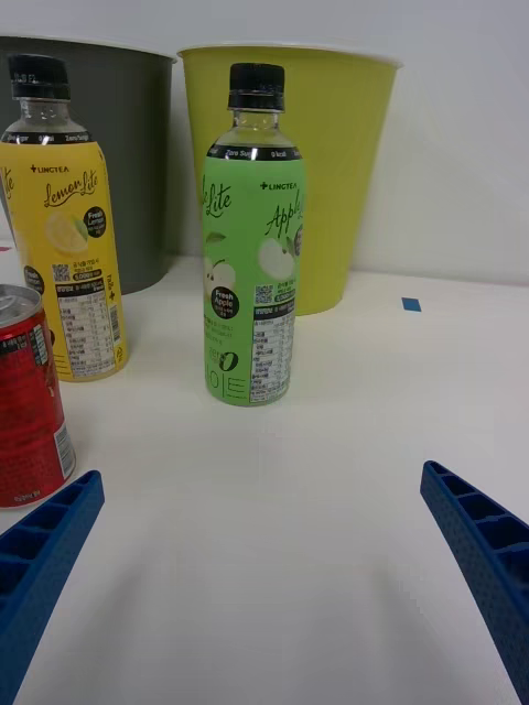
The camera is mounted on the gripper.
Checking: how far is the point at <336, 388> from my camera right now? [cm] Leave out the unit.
33.6
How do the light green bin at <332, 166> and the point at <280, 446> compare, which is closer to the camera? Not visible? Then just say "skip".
point at <280, 446>
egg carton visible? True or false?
false
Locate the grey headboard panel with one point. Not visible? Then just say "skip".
skip
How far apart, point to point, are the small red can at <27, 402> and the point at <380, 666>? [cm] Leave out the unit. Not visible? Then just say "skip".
18.7
